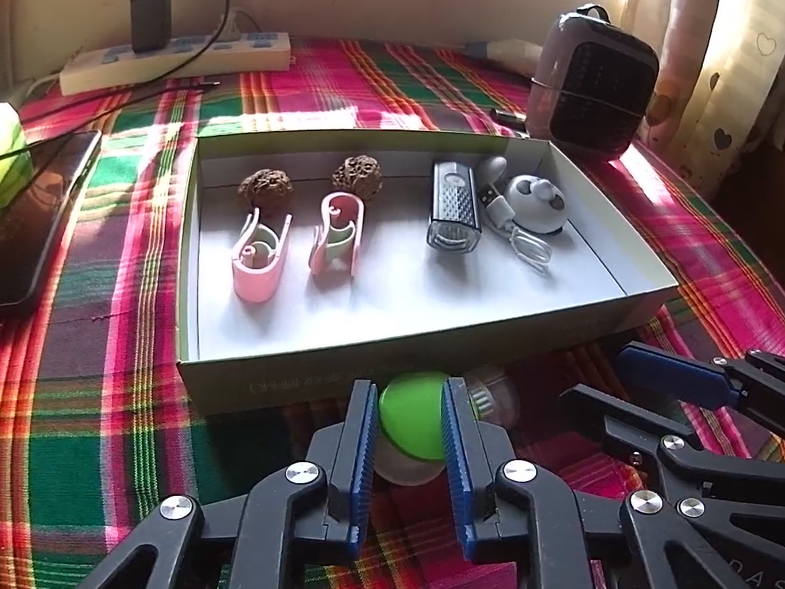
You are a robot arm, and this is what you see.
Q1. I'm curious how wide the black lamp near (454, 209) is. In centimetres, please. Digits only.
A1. 2.5

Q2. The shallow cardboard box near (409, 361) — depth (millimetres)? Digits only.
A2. 147

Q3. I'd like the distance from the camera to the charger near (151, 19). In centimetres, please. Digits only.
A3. 28.9

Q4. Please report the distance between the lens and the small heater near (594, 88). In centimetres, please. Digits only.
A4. 30.4

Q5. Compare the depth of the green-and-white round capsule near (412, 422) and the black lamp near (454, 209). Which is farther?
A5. black lamp

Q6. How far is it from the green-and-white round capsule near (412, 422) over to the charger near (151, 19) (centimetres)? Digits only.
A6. 43.0

